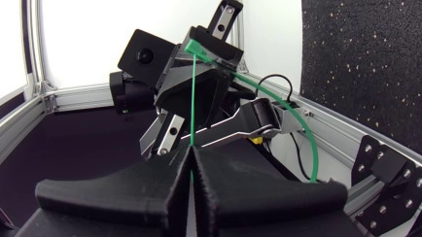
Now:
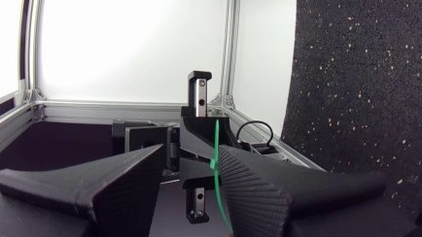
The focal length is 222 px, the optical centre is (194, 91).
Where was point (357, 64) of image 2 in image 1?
[367, 5]
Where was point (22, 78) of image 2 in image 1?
[30, 72]
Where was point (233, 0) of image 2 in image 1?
out of view
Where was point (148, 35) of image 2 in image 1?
[151, 10]
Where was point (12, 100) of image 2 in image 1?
[21, 95]
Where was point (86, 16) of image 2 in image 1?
[86, 0]
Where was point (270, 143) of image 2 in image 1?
[290, 98]
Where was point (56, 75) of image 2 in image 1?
[64, 63]
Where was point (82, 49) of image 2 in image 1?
[86, 33]
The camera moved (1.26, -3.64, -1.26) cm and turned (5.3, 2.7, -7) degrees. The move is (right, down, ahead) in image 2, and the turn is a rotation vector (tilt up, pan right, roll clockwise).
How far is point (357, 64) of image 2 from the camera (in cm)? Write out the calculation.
Same point in image 1: (367, 5)
Lens distortion: too large to triangulate
Depth ≈ 30.1 cm
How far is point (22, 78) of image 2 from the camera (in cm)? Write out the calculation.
Same point in image 1: (30, 72)
Lens distortion: too large to triangulate
Depth ≈ 61.9 cm
